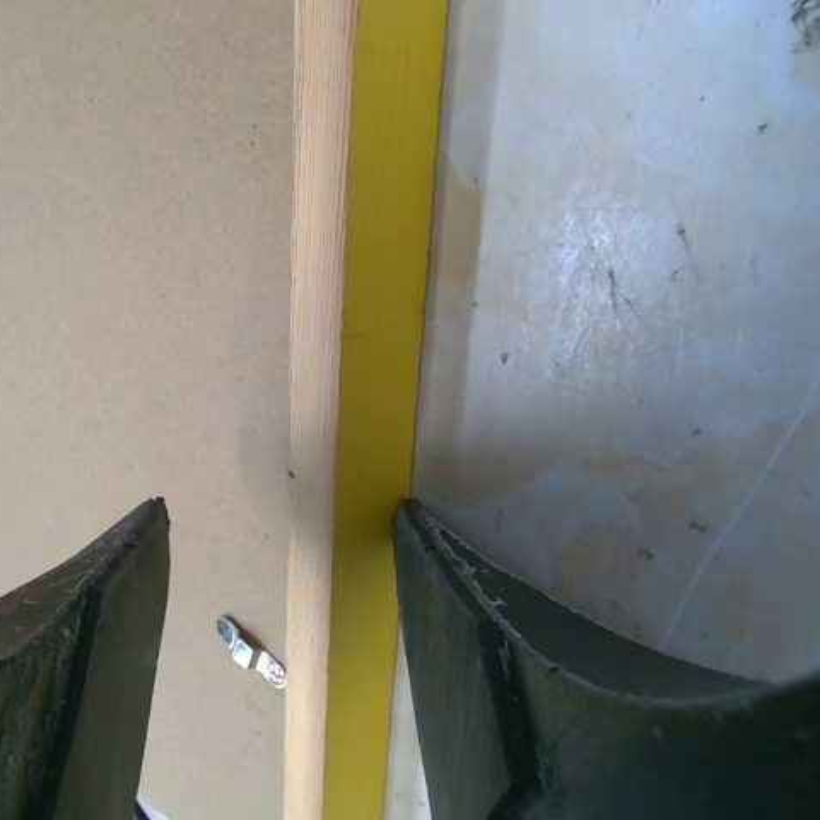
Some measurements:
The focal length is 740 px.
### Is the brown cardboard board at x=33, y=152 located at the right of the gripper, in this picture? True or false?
False.

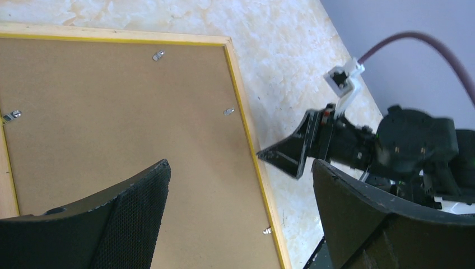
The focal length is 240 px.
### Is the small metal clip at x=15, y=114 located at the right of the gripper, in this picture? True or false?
False.

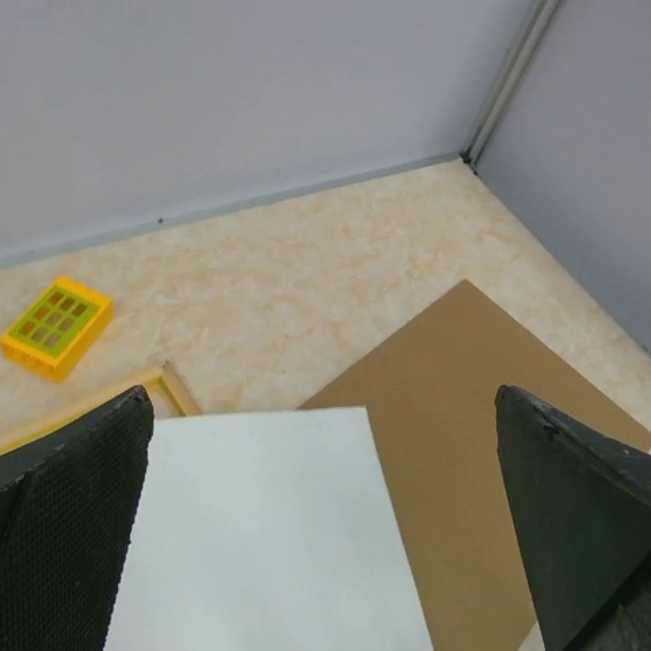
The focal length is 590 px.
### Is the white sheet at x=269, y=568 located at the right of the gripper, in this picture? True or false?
False.

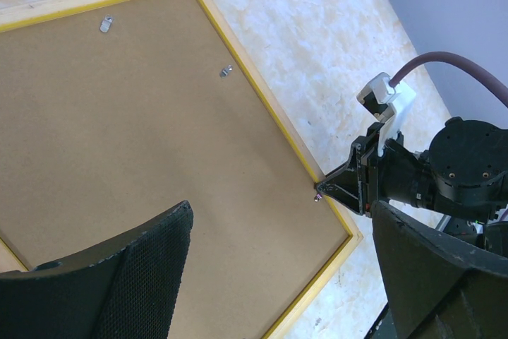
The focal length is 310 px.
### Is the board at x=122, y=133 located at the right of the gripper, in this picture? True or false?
False.

